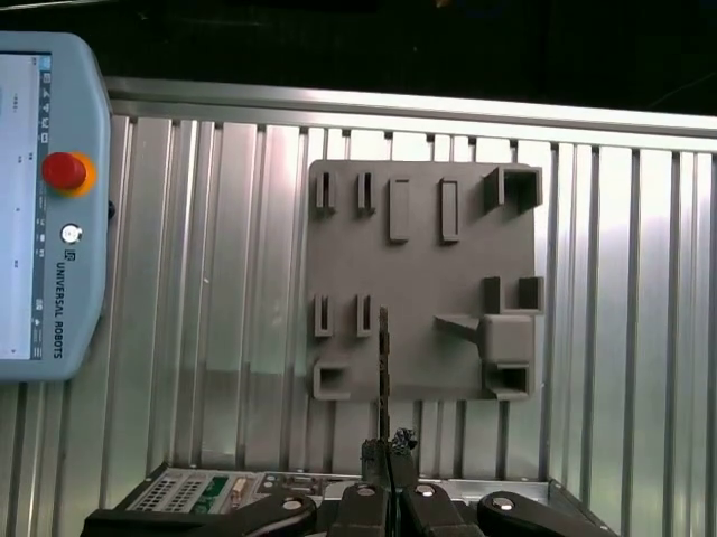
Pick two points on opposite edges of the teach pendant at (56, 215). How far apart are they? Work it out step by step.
Physical span ≈ 29.2 cm
Endpoints: (56, 33), (56, 380)
Apparent span = 380 − 33 = 347 px
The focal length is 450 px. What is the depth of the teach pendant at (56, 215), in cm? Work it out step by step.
Depth = focal length × physical span / apparent span = 450 × 29.2 / 347 = 37.9 cm
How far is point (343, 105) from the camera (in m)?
0.412
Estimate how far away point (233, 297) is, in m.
0.403
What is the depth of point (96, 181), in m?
0.364
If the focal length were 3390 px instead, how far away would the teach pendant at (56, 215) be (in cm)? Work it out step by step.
Depth = focal length × physical span / apparent span = 3390 × 29.2 / 347 = 285.3 cm
